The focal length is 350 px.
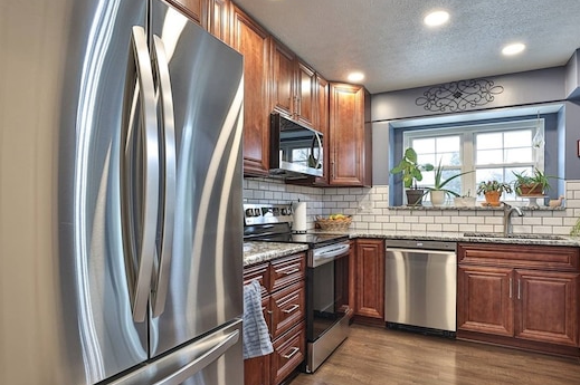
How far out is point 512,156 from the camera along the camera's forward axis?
11.5 feet

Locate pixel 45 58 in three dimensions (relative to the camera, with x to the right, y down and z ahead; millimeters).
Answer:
(-492, -268, 733)

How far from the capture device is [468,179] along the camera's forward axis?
3.67 m

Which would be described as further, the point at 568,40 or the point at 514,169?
the point at 514,169

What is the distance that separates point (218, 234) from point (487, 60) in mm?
2891

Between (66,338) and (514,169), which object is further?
(514,169)

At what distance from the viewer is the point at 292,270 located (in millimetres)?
2110

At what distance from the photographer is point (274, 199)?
123 inches

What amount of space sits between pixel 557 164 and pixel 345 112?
2052mm

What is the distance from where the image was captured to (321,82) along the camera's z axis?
3357mm

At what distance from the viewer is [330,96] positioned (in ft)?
11.5

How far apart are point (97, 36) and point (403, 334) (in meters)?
3.07

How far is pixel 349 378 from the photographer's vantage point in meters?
2.21

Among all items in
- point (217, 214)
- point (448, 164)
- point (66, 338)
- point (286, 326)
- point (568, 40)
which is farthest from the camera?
point (448, 164)

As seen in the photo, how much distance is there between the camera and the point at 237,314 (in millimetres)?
1300

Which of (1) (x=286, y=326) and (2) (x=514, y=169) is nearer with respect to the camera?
(1) (x=286, y=326)

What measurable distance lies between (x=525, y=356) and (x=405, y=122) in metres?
2.39

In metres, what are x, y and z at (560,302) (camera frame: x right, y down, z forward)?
(2.03, 0.83, 2.55)

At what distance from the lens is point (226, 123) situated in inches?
48.9

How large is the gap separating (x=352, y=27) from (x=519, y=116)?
2114 millimetres

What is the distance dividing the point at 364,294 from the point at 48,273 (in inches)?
113

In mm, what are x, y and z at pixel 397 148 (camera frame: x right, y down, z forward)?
(1224, -490, 3989)

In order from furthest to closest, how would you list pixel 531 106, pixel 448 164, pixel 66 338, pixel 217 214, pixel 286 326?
1. pixel 448 164
2. pixel 531 106
3. pixel 286 326
4. pixel 217 214
5. pixel 66 338
